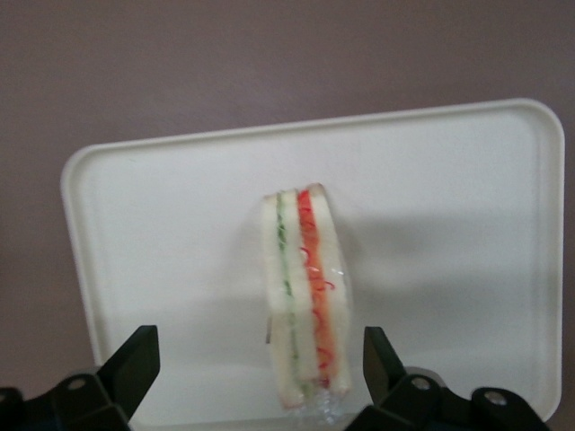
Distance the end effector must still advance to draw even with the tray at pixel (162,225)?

12.6 centimetres

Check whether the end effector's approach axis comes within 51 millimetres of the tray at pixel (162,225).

no

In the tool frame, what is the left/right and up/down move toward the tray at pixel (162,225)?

9.1 centimetres left / 2.8 centimetres up

